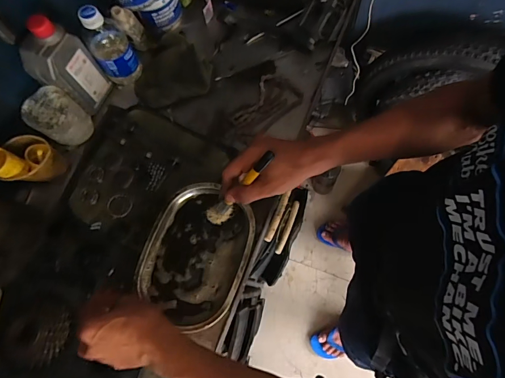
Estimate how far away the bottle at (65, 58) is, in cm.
58.2
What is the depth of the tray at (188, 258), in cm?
56.1
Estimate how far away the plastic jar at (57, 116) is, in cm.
59.5
